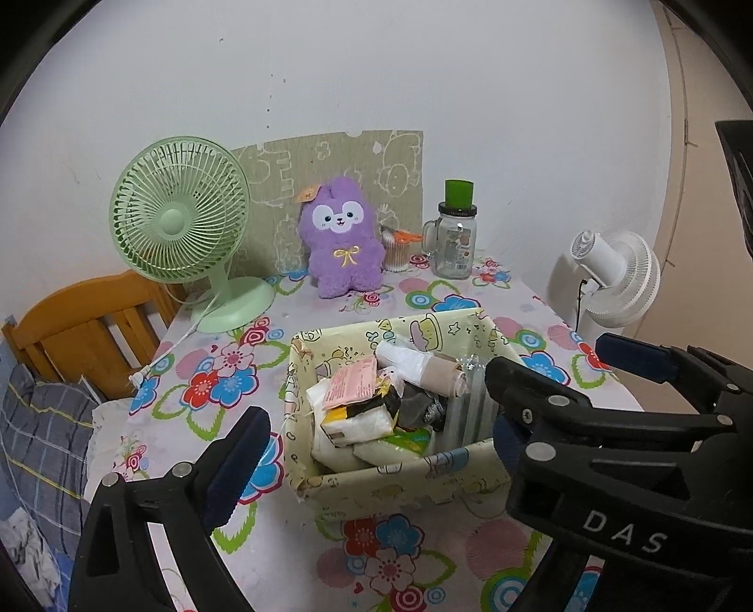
Is the purple plush bunny narrow enough to grasp if the fingers open to 5 cm?
Answer:
no
State whether the mint-green desk fan at (179, 205) lies to the right or left of the green lid as seen in the image.
Answer:
left
hey, quick one: if someone slid the purple plush bunny over to the mint-green desk fan at (179, 205), would it be getting closer to the camera or farther from it?
Answer:
closer
The purple plush bunny stays where it is. Does the white fan at (620, 264) need to be moved left or right to reach it?
Answer:
left
